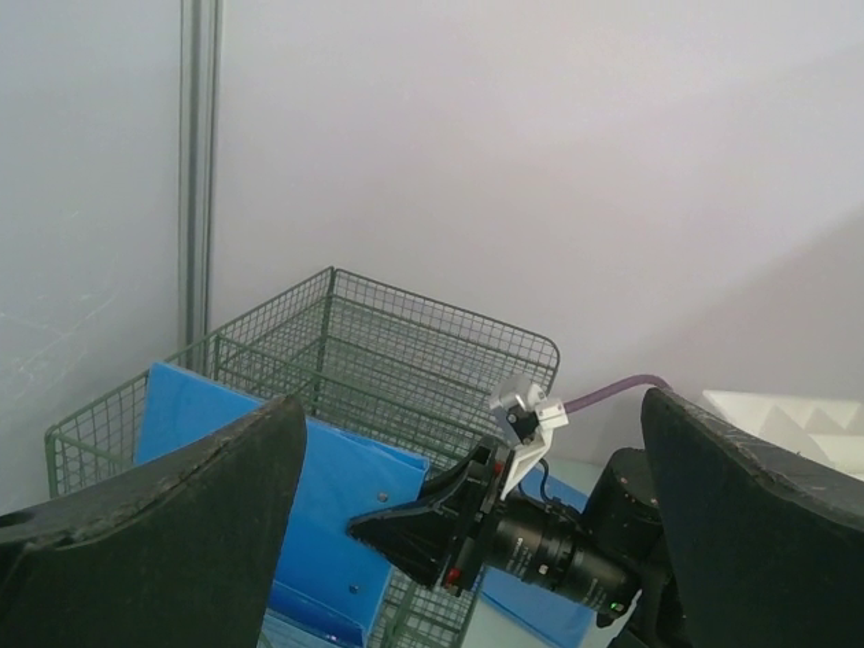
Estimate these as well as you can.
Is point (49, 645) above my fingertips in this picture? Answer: No.
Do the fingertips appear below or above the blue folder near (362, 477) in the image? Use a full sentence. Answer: In the image, the fingertips are above the blue folder near (362, 477).
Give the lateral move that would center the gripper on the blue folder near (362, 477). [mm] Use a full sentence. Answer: With respect to the gripper tips, the lateral displacement of the blue folder near (362, 477) is 81 millimeters left.
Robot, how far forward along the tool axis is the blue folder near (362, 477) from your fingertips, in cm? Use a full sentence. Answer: For the fingertips to be even with the blue folder near (362, 477), the arm must advance 11.2 centimeters.
